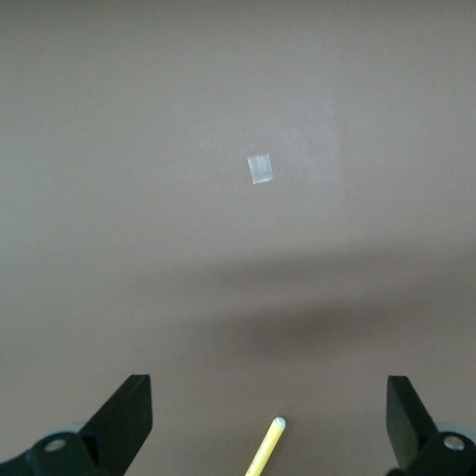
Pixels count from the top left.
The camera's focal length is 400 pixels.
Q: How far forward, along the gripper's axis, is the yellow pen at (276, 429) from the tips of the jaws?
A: 0.285 m.
